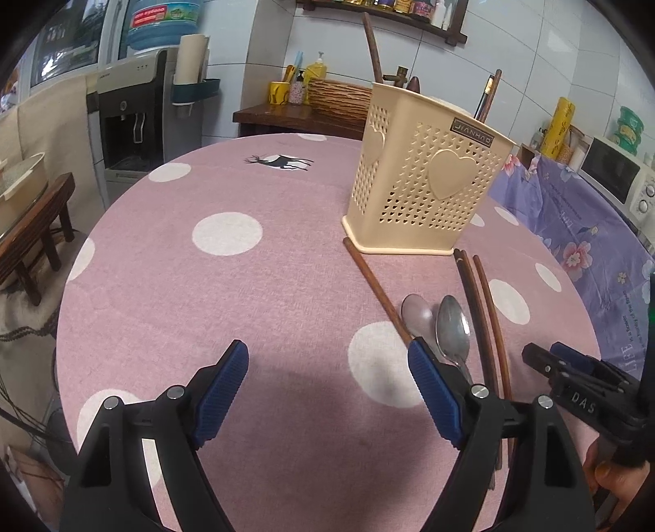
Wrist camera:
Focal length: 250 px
(1) I'd like the distance from the camera to the round table at (204, 319).
Solution: About 6.2 inches
(2) Estimate how far from the lens the cream utensil holder at (425, 176) is.
Solution: About 7.4 inches
(3) the depth at the single brown chopstick at (378, 293)?
Solution: About 8.0 inches
(4) What distance separates the metal spoon at (453, 327) from the camera?
Solution: About 6.8 inches
